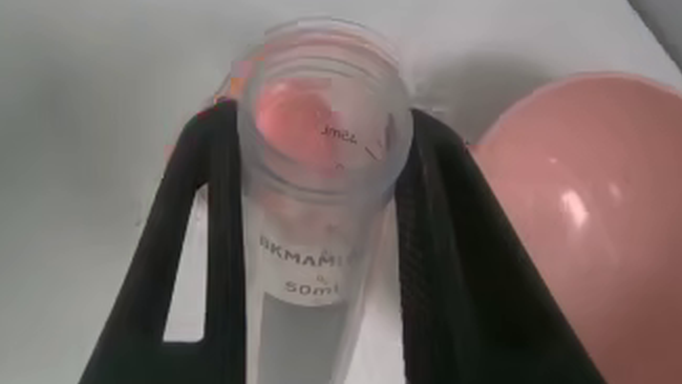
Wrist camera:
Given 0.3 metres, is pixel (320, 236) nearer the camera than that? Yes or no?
Yes.
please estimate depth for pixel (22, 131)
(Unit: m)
Pixel (22, 131) lies at roughly 0.296 metres from the camera.
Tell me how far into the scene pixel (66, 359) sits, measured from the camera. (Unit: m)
Pixel (66, 359) is at a depth of 0.301 metres.
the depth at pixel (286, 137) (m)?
The range from the camera to pixel (286, 137) is 0.121 metres.
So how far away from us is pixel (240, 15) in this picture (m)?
Pixel (240, 15) appears at a camera distance of 0.327 metres.
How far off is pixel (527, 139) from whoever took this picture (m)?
Pixel (527, 139) sits 0.328 metres from the camera.
